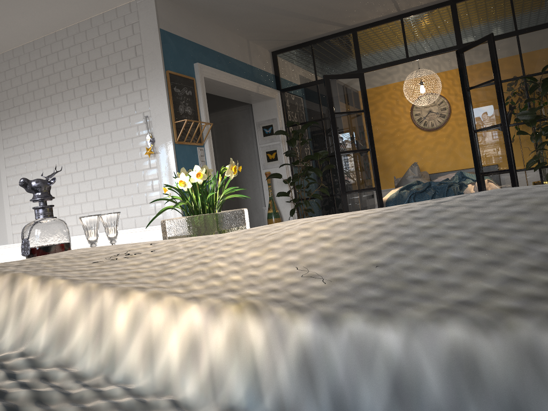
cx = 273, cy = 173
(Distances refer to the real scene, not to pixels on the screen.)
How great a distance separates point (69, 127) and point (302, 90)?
3.38 metres

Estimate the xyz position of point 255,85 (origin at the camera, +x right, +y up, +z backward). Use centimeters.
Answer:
(-27, 123, -665)

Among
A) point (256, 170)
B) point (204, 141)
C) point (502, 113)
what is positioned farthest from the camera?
point (256, 170)

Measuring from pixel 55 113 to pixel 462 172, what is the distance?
18.6ft

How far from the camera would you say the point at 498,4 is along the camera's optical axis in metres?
6.04

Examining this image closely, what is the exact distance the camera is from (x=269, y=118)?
7.30 m

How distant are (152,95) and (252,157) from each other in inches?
122

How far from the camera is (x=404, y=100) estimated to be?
9172 millimetres

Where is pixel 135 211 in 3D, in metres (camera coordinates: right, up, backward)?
(-1.47, -0.40, -5.04)

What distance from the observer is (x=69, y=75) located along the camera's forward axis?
215 inches

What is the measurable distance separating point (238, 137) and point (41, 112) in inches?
125

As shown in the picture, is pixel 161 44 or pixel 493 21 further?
pixel 493 21

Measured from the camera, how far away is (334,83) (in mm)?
6640

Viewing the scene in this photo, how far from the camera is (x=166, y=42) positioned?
197 inches

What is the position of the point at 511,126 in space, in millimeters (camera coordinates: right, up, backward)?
(3008, 596, -5987)

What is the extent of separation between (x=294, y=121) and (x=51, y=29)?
10.7ft

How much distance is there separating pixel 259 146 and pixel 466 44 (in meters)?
3.25

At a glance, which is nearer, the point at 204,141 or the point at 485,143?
the point at 204,141

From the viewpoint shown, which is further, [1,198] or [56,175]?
[1,198]

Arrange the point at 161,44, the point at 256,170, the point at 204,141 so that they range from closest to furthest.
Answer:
1. the point at 161,44
2. the point at 204,141
3. the point at 256,170

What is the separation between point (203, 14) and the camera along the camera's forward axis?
5.64 m

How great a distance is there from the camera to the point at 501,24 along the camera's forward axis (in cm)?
603

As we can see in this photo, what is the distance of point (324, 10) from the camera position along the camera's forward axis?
6.05 meters
